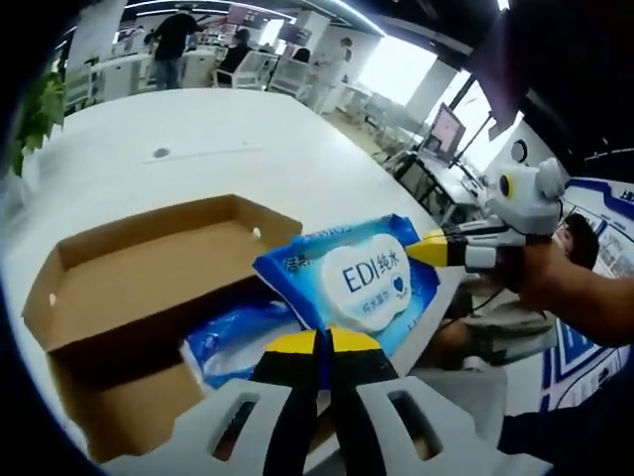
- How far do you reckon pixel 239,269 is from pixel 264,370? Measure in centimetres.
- about 12.9 cm
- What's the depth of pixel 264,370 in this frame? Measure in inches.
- about 2.7 in
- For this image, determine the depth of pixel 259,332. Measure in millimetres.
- about 176 mm
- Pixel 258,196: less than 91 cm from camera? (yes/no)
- yes
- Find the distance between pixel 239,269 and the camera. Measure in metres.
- about 0.183 m
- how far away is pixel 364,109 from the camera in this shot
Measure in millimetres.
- about 3911 mm
